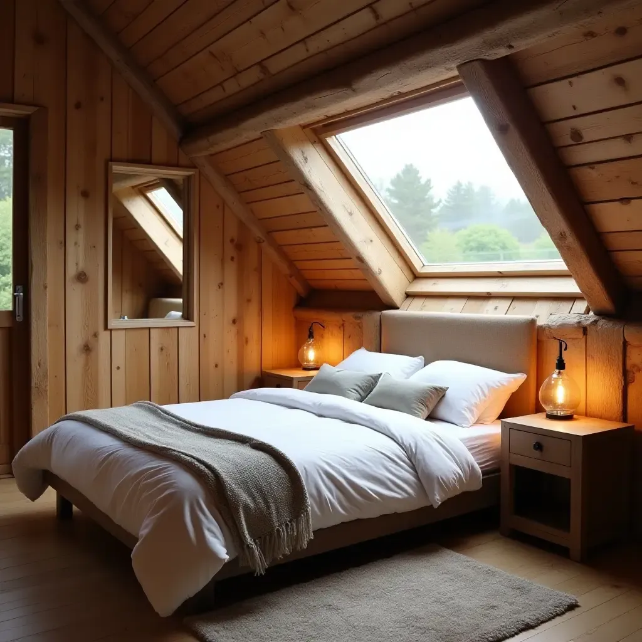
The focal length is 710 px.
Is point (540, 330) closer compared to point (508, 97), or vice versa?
point (508, 97)

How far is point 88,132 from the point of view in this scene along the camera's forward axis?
174 inches

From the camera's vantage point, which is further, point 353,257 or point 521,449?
point 353,257

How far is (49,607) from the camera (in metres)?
2.52

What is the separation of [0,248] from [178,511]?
8.47 ft

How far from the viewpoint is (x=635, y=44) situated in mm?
2332

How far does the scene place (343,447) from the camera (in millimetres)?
2910

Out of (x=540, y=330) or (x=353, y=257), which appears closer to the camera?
(x=540, y=330)

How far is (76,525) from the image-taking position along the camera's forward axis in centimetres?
337

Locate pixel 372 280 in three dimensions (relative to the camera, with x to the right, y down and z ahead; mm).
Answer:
(324, -256, 4488)

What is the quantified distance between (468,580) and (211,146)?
292cm

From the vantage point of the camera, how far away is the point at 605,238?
125 inches

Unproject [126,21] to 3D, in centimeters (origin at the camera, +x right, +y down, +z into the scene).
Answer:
(-113, -174, 410)

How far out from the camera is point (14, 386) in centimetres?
427

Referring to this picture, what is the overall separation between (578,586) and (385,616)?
82cm

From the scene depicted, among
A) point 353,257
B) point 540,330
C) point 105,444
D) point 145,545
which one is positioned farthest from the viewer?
point 353,257

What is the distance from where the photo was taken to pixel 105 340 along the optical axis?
4.54 metres

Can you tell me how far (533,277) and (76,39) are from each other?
3086 millimetres

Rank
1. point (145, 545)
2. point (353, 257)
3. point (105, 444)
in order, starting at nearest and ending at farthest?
1. point (145, 545)
2. point (105, 444)
3. point (353, 257)

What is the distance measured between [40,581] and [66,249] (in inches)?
88.2

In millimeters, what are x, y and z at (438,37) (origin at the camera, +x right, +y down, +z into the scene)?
(445, -1074, 2684)

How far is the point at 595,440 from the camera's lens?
2992 mm

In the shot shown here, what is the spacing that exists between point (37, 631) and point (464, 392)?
7.12ft
